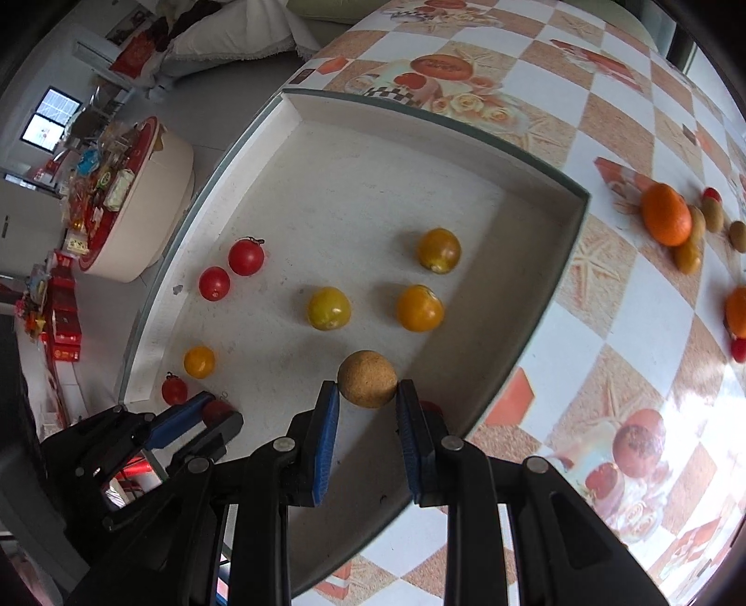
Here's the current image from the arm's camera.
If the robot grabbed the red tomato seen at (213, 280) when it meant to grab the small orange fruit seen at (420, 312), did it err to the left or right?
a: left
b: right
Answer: a
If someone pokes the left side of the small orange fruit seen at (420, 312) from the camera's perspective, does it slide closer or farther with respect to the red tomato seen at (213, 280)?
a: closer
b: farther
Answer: b
